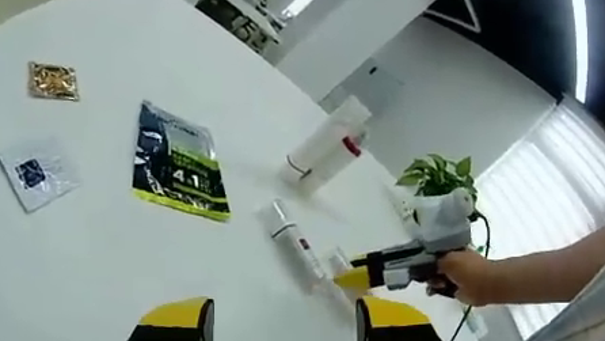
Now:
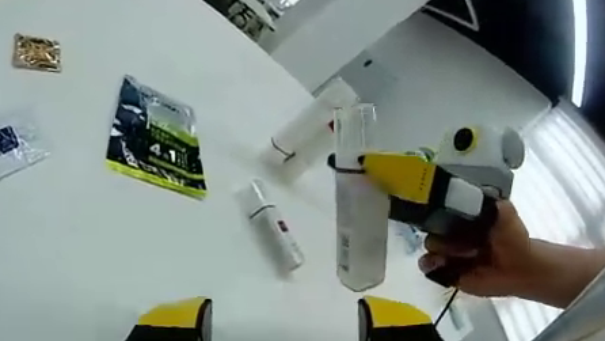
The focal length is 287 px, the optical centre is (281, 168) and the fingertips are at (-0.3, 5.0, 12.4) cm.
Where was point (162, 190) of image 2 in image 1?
[187, 216]
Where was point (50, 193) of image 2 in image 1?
[81, 225]
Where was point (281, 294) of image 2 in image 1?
[304, 309]
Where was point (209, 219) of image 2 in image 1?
[233, 241]
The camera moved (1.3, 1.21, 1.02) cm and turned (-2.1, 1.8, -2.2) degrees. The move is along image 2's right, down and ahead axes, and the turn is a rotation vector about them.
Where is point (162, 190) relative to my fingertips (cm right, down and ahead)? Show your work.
In image 1: (187, 216)
Lens distortion: too large to triangulate
Depth: about 26.1 cm
Right of the camera: about -11.6 cm
Down from the camera: about 2.2 cm
From the fingertips = (right, down, depth) - fingertips = (-11.6, 2.2, 26.1) - (-0.3, 5.0, 12.4) = (-11.3, -2.8, 13.7) cm
If I closed now, would that point be between the fingertips? no
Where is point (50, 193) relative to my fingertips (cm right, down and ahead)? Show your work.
In image 1: (81, 225)
Lens distortion: too large to triangulate
Depth: about 15.9 cm
Right of the camera: about -16.9 cm
Down from the camera: about 1.8 cm
From the fingertips = (right, down, depth) - fingertips = (-16.9, 1.8, 15.9) - (-0.3, 5.0, 12.4) = (-16.6, -3.2, 3.5) cm
If I closed now, would that point be between the fingertips? no
